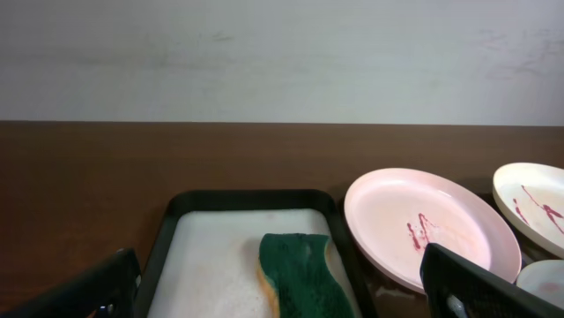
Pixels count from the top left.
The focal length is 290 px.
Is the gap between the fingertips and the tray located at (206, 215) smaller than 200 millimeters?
No.
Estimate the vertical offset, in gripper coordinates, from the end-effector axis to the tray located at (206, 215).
It's 141 millimeters down.
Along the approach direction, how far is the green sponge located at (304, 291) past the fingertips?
Looks like 96 millimeters.
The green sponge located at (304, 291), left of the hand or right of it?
The green sponge located at (304, 291)? right.
